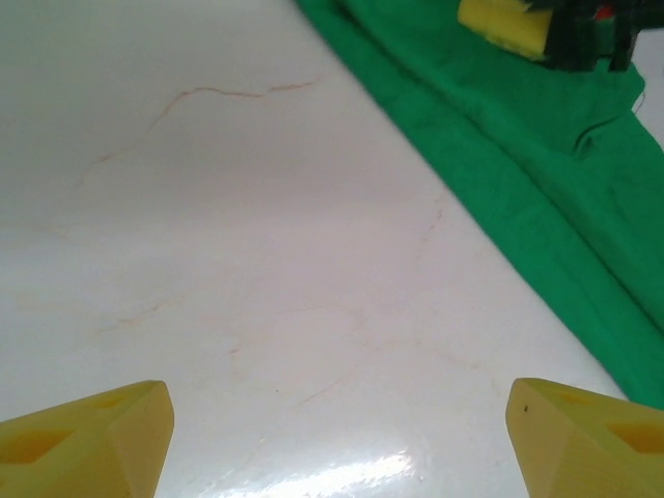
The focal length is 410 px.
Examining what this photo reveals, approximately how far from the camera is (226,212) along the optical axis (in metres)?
0.202

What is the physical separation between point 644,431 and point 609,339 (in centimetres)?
27.7

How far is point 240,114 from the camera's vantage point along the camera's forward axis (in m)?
0.208

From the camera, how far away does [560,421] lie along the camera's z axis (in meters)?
0.073

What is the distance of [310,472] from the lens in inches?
8.29

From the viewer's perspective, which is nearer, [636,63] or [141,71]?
[141,71]

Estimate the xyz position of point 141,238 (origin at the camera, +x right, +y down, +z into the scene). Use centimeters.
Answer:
(-8.8, -0.5, 18.7)

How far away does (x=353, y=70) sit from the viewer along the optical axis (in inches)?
9.16

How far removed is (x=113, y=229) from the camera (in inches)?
7.20

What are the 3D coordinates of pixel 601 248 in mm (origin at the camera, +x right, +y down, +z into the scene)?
(200, 0, 301)

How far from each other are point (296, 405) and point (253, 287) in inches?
2.54

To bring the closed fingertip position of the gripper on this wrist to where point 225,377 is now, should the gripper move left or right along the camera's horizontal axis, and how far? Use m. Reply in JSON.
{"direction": "left", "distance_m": 0.053}

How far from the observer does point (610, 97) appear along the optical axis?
1.014ft

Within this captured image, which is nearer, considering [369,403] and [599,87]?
[369,403]

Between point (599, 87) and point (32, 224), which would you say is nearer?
point (32, 224)

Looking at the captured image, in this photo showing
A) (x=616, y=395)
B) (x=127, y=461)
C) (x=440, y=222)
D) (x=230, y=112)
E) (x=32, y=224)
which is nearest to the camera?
(x=127, y=461)

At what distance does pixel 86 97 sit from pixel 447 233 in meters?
0.204

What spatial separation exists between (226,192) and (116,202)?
0.050 meters

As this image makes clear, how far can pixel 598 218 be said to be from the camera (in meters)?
0.300

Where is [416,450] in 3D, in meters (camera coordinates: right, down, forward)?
(0.049, 0.117, 0.235)

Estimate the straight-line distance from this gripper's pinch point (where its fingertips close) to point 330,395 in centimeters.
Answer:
13.1

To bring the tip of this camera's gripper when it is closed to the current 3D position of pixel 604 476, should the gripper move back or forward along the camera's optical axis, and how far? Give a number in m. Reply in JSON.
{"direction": "back", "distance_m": 0.031}

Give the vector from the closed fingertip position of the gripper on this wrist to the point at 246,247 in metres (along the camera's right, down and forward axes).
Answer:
(-0.045, -0.035, 0.112)

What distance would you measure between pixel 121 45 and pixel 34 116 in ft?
0.166

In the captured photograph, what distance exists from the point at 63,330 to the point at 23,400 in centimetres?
3.1

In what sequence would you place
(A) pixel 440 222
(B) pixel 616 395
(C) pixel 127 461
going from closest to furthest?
(C) pixel 127 461 → (A) pixel 440 222 → (B) pixel 616 395

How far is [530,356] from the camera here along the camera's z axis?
0.272m
